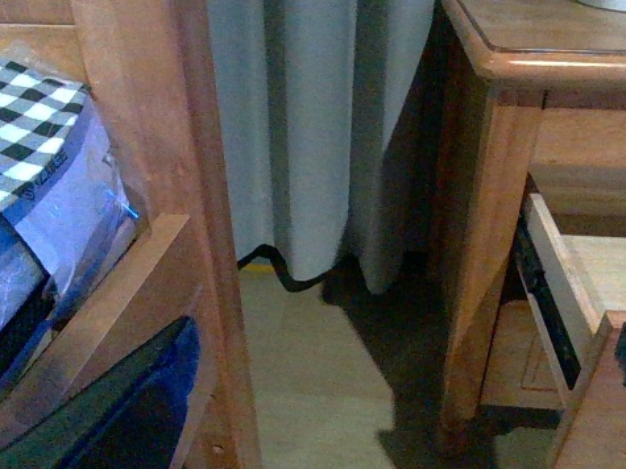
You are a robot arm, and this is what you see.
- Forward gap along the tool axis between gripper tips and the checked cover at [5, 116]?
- 18.7 cm
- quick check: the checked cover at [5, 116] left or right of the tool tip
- Left
